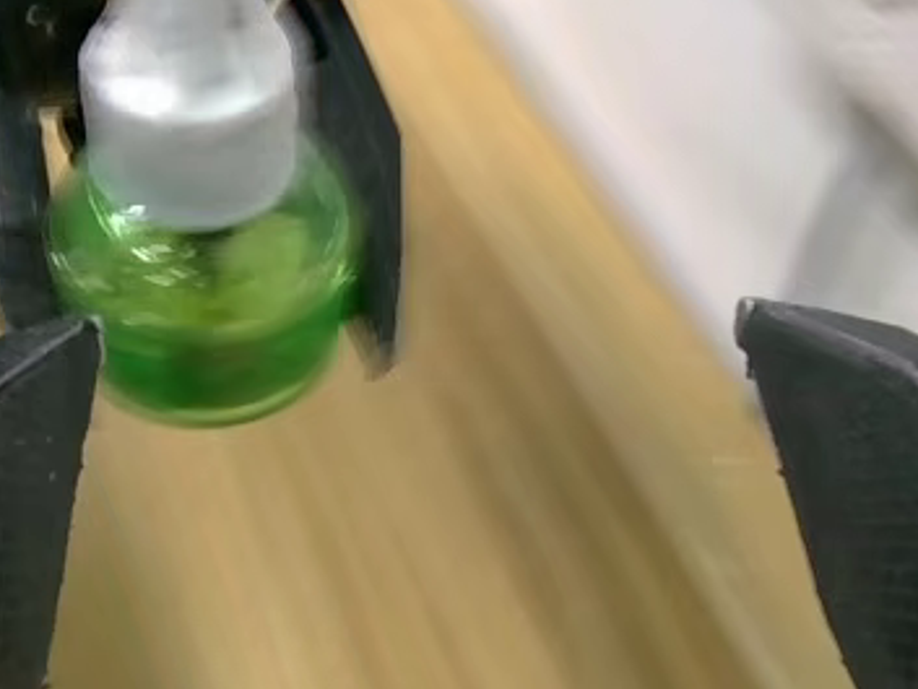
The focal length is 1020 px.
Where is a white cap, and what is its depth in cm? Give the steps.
Position in the image: (191, 66)
Endpoints: (84, 49), (292, 49)
Apparent size = 292 - 84 = 208 px
Physical size ≈ 2.7 cm
Distance from the camera = focal length * physical size / apparent size = 1020 * 2.7 / 208 = 13.2 cm
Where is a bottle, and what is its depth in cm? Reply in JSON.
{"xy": [201, 222], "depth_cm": 14.1}
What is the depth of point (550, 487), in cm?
36.9
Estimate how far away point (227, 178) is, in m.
0.136
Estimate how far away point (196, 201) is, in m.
0.138
